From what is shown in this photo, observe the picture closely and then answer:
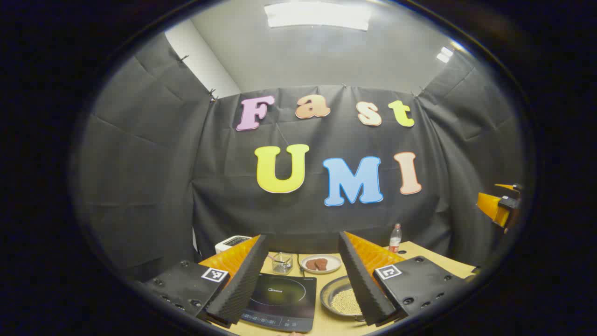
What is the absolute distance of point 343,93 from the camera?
1020 millimetres

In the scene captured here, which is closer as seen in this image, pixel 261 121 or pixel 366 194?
pixel 366 194

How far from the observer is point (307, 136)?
0.963m

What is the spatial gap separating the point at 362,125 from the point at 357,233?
81.2cm

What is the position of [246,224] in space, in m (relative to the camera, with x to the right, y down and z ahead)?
(-0.337, 0.394, 0.865)

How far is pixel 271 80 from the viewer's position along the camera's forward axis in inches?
91.10

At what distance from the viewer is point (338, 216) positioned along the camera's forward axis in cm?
81.4

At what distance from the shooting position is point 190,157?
897mm

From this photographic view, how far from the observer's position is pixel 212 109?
3.647 ft

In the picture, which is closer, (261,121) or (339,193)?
(339,193)

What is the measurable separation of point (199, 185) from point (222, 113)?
71.6cm

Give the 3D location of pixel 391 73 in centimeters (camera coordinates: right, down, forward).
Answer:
(165.8, -198.3, 172.9)

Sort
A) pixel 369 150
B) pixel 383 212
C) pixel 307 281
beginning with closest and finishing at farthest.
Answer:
pixel 307 281 → pixel 383 212 → pixel 369 150

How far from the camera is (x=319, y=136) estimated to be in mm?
959

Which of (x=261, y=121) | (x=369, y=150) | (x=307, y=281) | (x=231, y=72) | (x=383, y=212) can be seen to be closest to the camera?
(x=307, y=281)

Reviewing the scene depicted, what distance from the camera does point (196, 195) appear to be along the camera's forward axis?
2.934 ft

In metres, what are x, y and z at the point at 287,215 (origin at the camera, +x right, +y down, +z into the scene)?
(-0.069, 0.306, 0.855)

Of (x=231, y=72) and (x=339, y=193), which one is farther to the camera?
(x=231, y=72)

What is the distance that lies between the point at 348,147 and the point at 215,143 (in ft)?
3.213

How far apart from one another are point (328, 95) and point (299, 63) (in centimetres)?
164.5

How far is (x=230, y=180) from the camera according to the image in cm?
92.9

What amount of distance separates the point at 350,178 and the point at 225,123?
104.0 cm

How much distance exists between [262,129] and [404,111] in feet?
3.798
